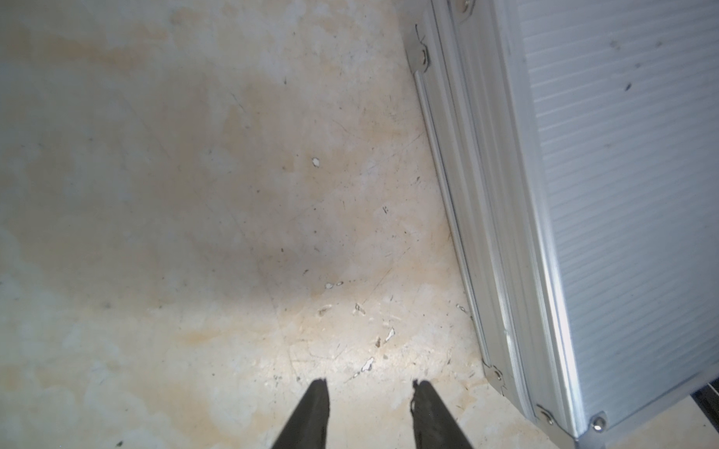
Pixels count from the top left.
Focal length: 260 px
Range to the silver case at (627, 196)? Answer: Estimated at 4.2 in.
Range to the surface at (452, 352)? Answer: Estimated at 6.5 in.
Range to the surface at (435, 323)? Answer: Estimated at 6.3 in.
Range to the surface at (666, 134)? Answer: Estimated at 4.3 in.
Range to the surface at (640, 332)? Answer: Estimated at 4.5 in.
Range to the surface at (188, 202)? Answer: Estimated at 4.9 in.
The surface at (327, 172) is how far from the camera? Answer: Roughly 5.5 in.
